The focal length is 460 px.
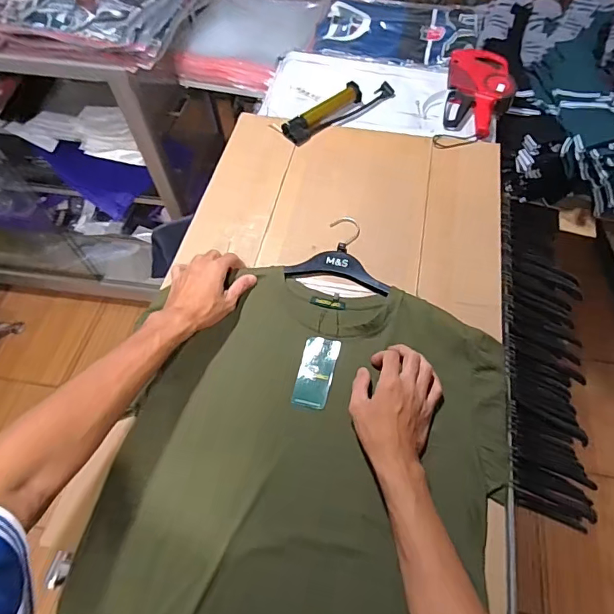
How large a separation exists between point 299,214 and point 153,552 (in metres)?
0.499

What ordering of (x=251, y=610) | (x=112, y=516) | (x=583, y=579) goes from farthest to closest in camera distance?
(x=583, y=579) → (x=112, y=516) → (x=251, y=610)

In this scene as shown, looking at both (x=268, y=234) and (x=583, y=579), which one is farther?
(x=583, y=579)

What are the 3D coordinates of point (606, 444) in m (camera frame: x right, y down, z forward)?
(1.061, 0.484, 1.577)

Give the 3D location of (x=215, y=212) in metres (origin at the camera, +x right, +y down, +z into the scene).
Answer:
(-0.150, -0.163, 0.781)

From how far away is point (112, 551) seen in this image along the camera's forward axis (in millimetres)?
559

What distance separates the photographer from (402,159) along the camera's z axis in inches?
32.22

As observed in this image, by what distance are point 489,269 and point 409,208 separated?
0.573ft

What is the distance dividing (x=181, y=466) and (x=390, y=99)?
2.554 feet

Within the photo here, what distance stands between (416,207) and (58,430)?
0.585 metres

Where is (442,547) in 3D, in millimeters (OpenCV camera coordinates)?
(135, 232, 464)

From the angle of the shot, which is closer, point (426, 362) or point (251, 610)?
point (251, 610)

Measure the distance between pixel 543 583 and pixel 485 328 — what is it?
3.894 ft

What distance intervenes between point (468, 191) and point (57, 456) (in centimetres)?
67.1

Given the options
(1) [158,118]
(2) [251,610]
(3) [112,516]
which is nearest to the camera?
(2) [251,610]

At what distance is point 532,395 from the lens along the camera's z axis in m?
0.948

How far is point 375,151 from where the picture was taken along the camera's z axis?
2.747 feet

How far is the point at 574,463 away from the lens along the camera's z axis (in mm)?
875

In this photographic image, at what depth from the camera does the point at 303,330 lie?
0.665 metres

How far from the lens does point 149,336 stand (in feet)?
1.842

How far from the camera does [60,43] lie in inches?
35.47

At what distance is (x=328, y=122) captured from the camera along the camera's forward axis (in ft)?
2.875

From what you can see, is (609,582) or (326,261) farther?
(609,582)
